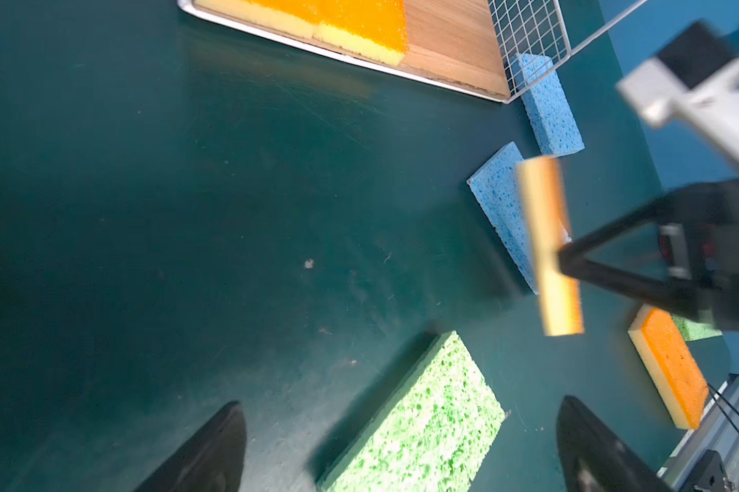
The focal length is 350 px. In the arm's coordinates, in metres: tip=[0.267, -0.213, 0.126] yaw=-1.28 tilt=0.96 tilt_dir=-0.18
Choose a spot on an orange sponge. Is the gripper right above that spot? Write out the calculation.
Orange sponge: at (361, 25)
Going straight down, the gripper lands at: (278, 383)
Error right in the image ≈ 0.021 m
Error up in the image ≈ 0.211 m
Image right, in the arm's axes = (cos(yaw), sin(yaw)) = (cos(-1.28), sin(-1.28)) = (0.287, -0.958)
Image up, in the arm's axes = (-sin(yaw), cos(yaw)) = (0.958, 0.287)
Move = error right * image right + error up * image up = 0.021 * (0.287, -0.958) + 0.211 * (0.958, 0.287) = (0.208, 0.040) m
Goal = tip + move = (0.267, -0.213) + (0.208, 0.040) = (0.475, -0.173) m
Distance to move = sqrt(0.208^2 + 0.040^2) = 0.212 m
Lined up (within 0.02 m)? 0.212 >= 0.02, so no
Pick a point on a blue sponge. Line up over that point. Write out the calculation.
Blue sponge: at (548, 109)
Going straight down, the gripper lands at: (278, 383)
Error right in the image ≈ 0.263 m
Error up in the image ≈ 0.250 m
Image right, in the arm's axes = (cos(yaw), sin(yaw)) = (cos(-1.28), sin(-1.28)) = (0.287, -0.958)
Image up, in the arm's axes = (-sin(yaw), cos(yaw)) = (0.958, 0.287)
Move = error right * image right + error up * image up = 0.263 * (0.287, -0.958) + 0.250 * (0.958, 0.287) = (0.315, -0.180) m
Goal = tip + move = (0.267, -0.213) + (0.315, -0.180) = (0.582, -0.393) m
Distance to move = sqrt(0.315^2 + (-0.180)^2) = 0.363 m
Lined up before the move (within 0.02 m)? 0.363 >= 0.02, so no
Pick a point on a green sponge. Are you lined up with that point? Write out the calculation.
Green sponge: at (424, 443)
Going straight down, the gripper lands at: (278, 383)
Error right in the image ≈ 0.081 m
Error up in the image ≈ -0.032 m
Image right, in the arm's axes = (cos(yaw), sin(yaw)) = (cos(-1.28), sin(-1.28)) = (0.287, -0.958)
Image up, in the arm's axes = (-sin(yaw), cos(yaw)) = (0.958, 0.287)
Move = error right * image right + error up * image up = 0.081 * (0.287, -0.958) + (-0.032) * (0.958, 0.287) = (-0.007, -0.087) m
Goal = tip + move = (0.267, -0.213) + (-0.007, -0.087) = (0.260, -0.300) m
Distance to move = sqrt((-0.007)^2 + (-0.087)^2) = 0.087 m
Lined up (within 0.02 m)? 0.087 >= 0.02, so no
